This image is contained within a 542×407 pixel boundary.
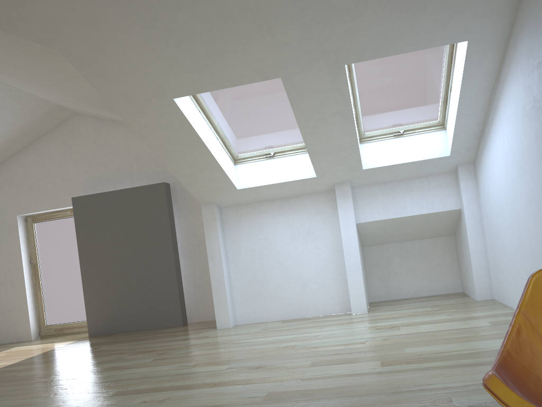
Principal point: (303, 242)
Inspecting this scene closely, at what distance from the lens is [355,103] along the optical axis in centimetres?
522

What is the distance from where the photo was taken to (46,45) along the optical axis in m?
3.75

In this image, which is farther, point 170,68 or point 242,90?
point 242,90

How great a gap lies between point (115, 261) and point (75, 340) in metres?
1.33

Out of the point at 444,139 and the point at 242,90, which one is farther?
the point at 444,139

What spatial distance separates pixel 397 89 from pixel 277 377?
131 inches

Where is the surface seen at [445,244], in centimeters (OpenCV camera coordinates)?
(209, 3, 689)

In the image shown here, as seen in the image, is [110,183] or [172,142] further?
[110,183]

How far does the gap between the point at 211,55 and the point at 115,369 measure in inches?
121

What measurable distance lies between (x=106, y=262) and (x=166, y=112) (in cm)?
370

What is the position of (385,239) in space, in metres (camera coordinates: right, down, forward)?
(1.20, -0.05, 6.85)

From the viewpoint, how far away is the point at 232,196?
6.28 meters

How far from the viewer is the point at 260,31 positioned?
3.76 m

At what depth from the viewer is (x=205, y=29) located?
12.2 feet

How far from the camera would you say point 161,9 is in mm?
3510

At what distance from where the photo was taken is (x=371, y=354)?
12.4 ft

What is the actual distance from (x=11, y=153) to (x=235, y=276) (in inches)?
185

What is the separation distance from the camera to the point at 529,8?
348 cm

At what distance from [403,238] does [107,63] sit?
4.48 meters

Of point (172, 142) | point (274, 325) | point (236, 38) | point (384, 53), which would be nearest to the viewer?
point (236, 38)

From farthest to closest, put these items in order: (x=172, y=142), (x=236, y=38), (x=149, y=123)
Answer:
(x=172, y=142) > (x=149, y=123) > (x=236, y=38)

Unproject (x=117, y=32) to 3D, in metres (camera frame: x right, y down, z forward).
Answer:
(-1.45, -1.65, 3.68)

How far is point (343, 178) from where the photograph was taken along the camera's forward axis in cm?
604
